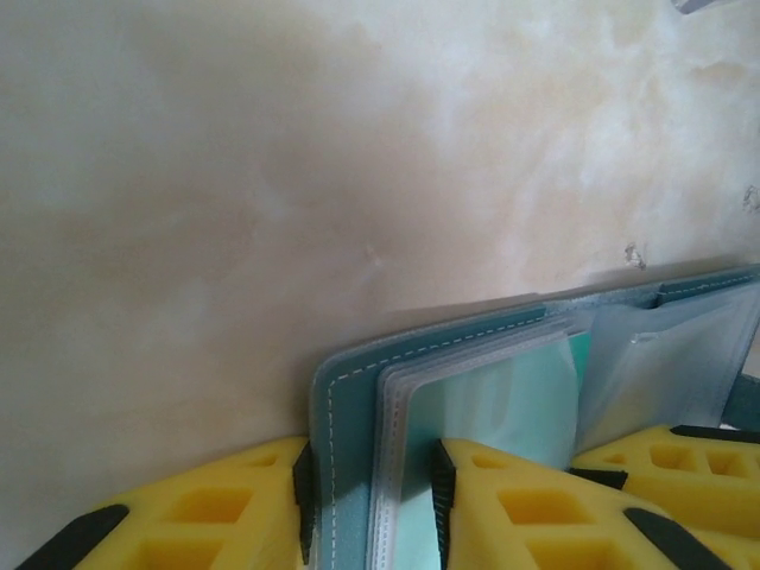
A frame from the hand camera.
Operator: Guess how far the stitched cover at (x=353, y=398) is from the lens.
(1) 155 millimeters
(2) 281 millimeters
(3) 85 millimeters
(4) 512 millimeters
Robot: 3
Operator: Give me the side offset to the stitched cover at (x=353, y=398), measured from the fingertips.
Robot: 4 millimeters to the left
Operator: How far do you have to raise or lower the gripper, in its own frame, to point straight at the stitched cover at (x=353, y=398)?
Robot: 17 millimeters up
